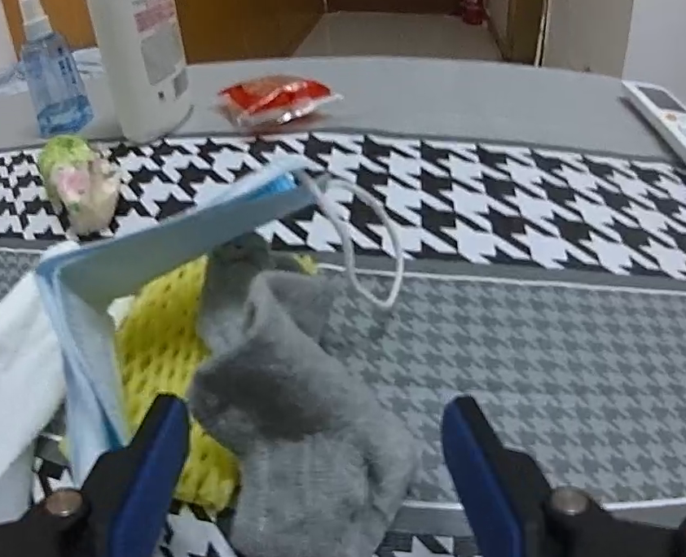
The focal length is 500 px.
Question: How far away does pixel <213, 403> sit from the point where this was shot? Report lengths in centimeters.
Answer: 12.1 cm

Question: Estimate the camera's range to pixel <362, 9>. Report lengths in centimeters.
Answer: 340.0 cm

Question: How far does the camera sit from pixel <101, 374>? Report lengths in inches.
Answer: 5.2 in

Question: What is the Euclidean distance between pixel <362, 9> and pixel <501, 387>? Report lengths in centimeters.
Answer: 384.0 cm

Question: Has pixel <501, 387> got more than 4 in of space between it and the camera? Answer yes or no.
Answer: yes

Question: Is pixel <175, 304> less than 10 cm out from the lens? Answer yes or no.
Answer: no

